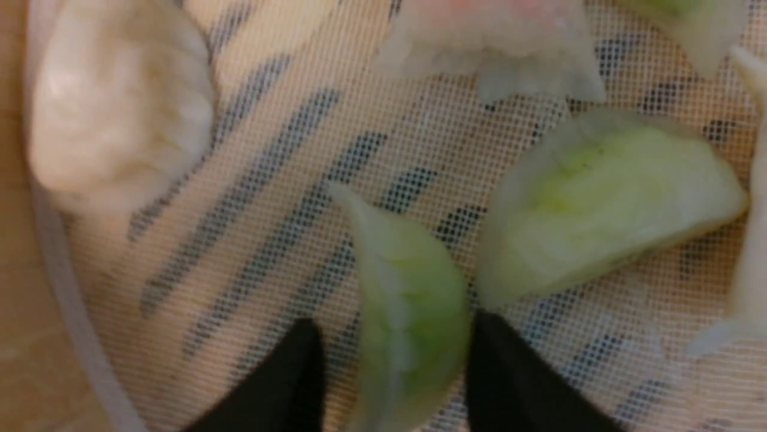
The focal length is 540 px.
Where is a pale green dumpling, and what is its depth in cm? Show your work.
Position in the image: (416, 318)
Edges: (360, 308), (467, 300)
Size in the image = sqrt((467 - 360)^2 + (308 - 300)^2) = 107 px
Actual size ≈ 2.3 cm
Depth = focal length * actual size / size in the image = 540 * 2.3 / 107 = 11.6 cm
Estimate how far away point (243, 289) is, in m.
0.122
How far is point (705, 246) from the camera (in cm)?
11.6
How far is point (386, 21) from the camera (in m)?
0.116
